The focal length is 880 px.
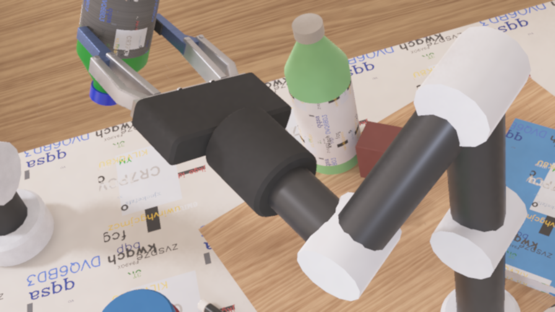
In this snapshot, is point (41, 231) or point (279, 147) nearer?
point (279, 147)

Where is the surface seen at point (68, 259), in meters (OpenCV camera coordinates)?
(-0.226, 0.112, 0.951)

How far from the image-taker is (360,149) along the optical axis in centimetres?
91.2

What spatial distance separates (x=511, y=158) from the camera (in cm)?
91.0

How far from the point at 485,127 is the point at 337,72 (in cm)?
33.3

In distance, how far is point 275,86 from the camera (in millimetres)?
1066

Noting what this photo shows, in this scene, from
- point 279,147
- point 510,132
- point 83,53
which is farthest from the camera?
point 510,132

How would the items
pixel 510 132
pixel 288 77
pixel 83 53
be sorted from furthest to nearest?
pixel 510 132
pixel 288 77
pixel 83 53

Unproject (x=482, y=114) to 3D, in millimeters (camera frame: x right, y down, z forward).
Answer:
(125, -25, 536)

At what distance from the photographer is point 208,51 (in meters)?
0.793

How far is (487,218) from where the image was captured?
642mm

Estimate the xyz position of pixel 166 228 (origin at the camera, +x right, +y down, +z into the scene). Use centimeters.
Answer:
(-12.1, 7.9, 95.4)

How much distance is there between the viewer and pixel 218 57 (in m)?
0.785

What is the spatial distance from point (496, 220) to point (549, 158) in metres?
0.283

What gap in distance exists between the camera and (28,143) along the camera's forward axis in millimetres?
2025

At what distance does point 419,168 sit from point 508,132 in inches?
15.18

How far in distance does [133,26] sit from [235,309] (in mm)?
298

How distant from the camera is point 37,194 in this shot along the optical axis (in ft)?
3.209

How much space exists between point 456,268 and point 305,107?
265 mm

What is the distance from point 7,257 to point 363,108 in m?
0.430

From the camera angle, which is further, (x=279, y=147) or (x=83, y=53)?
(x=83, y=53)

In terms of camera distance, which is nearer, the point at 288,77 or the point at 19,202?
the point at 288,77

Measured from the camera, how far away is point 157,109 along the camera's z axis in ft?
2.250
